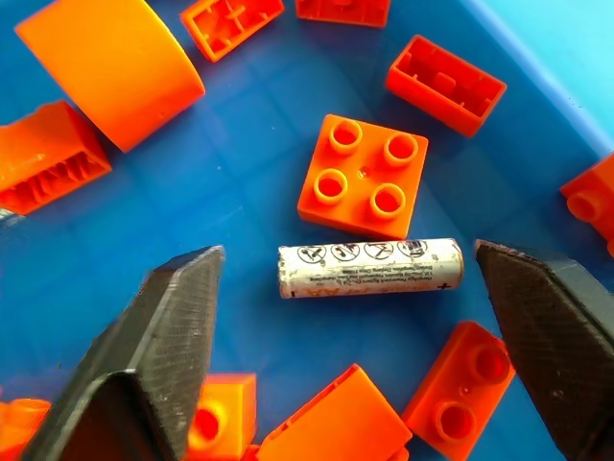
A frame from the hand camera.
Q1. Work out which of point (373,39) and the four-stud square brick seen at (363,176) is closer to the camera.
(A) the four-stud square brick seen at (363,176)
(B) point (373,39)
A1. A

Q2. Work out which of point (129,184) and point (388,217) is closer to the camera.
(A) point (129,184)
(B) point (388,217)
A2. B

Q3. Work out how far point (475,159) is from the camera's viewpoint.
(A) 65 mm
(B) 118 mm
(C) 20 mm
(D) 36 mm
A3. B

Q4. how far is the four-stud square brick seen at (363,176) from point (129,184) in real life
(A) 27 mm
(B) 16 mm
(C) 75 mm
(D) 45 mm
A4. C

Q5. Camera distance of point (380,157)?
(A) 108 mm
(B) 214 mm
(C) 421 mm
A5. A

Q6. is point (114,61) closer than 200 mm to the camera
(A) Yes
(B) No
A6. A

